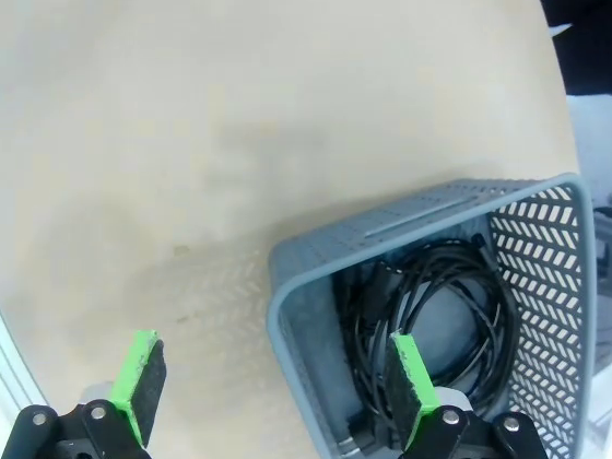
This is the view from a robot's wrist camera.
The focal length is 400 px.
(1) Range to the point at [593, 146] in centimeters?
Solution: about 132 cm
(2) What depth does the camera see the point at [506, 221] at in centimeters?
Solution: about 31 cm
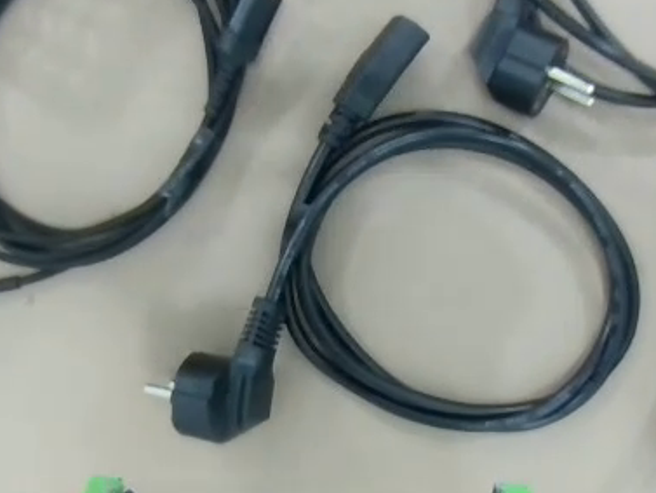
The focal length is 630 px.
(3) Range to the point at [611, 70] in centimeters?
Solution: about 26 cm
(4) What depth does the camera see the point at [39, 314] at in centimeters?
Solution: about 28 cm
